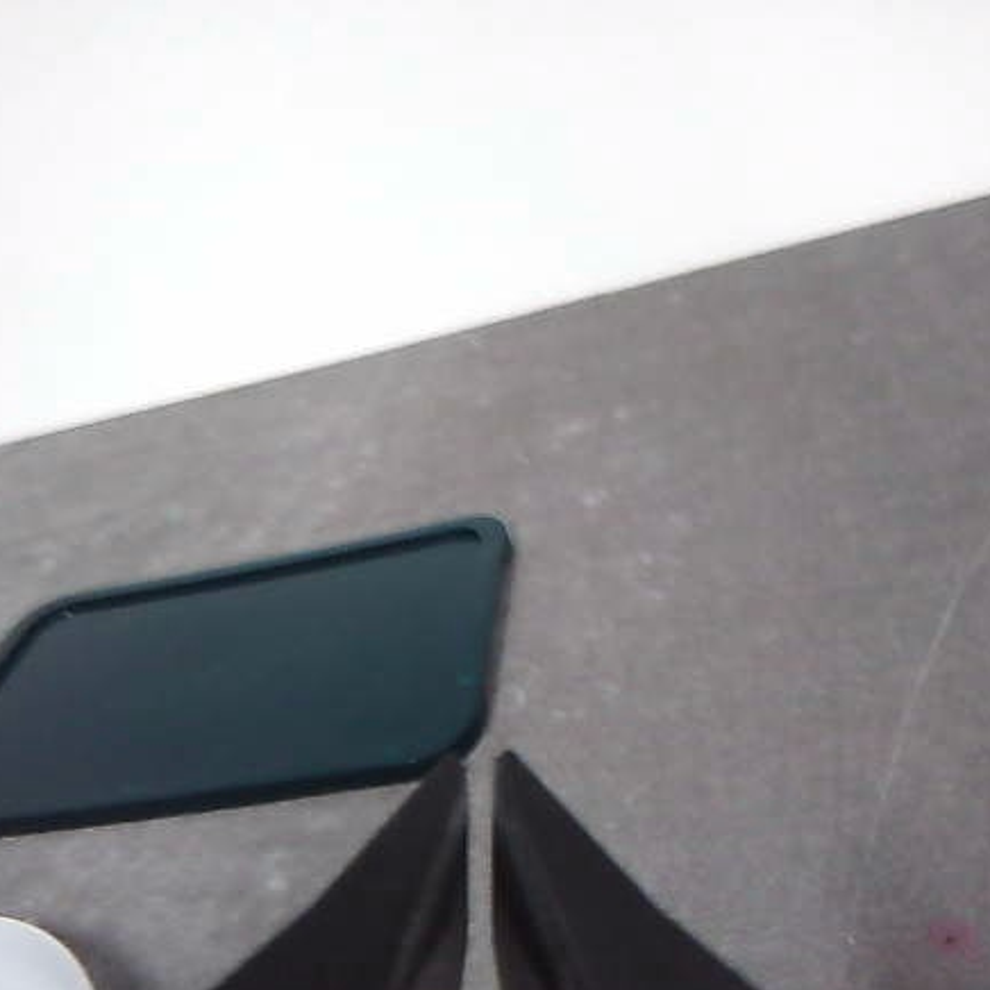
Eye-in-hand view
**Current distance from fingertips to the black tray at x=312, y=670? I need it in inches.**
12.4

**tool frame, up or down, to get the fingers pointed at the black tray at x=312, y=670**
down

